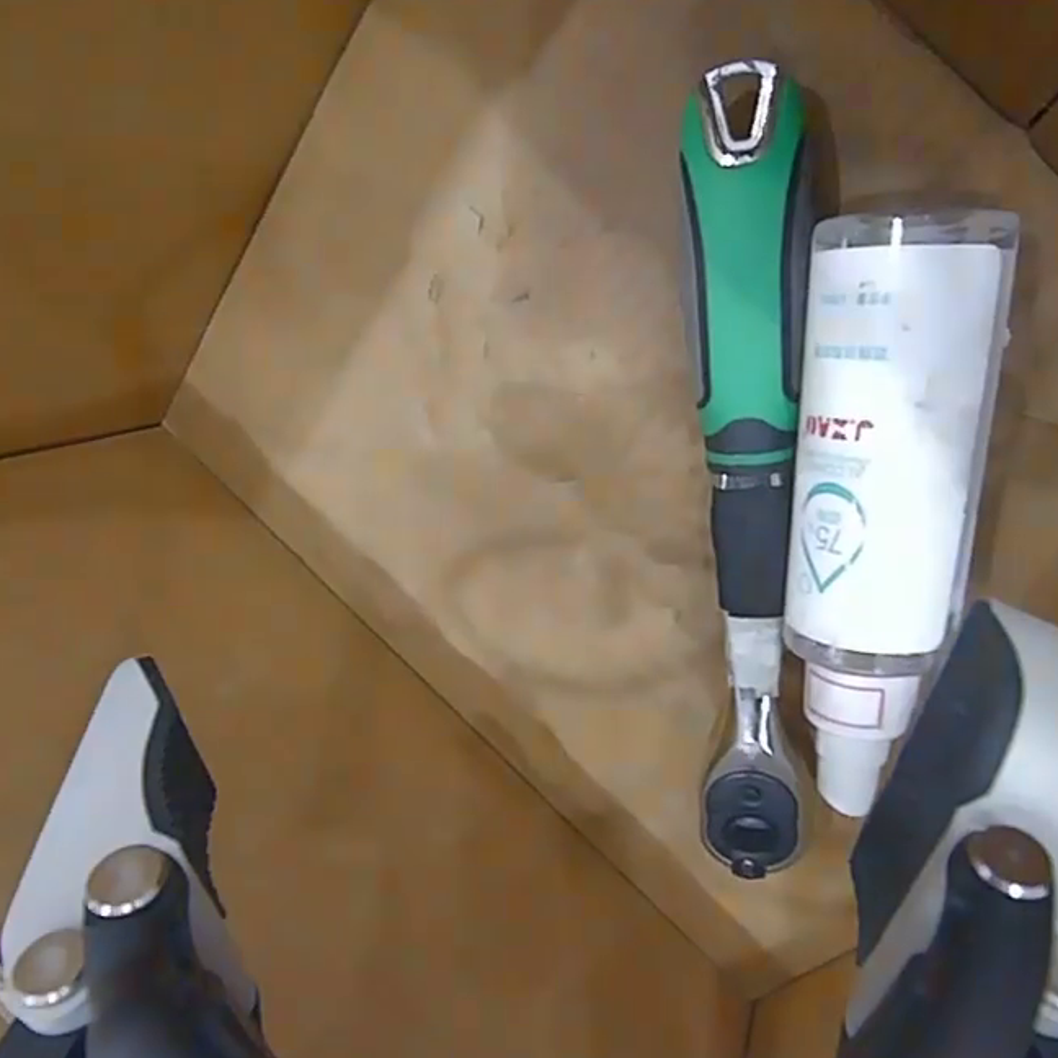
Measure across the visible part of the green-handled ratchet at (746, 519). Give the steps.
Real span ≈ 20.5 cm
Opposite edges: (746, 61), (746, 875)
Apparent span = 875 − 61 = 814 px
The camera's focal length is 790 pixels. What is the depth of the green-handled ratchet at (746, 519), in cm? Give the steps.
Depth = focal length × real span ÷ apparent span = 790 × 20.5 ÷ 814 = 19.9 cm
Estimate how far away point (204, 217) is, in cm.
21.7
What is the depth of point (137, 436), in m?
0.261
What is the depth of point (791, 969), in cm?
25.9
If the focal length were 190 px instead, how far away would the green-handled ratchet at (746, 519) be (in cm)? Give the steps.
Depth = focal length × real span ÷ apparent span = 190 × 20.5 ÷ 814 = 4.8 cm
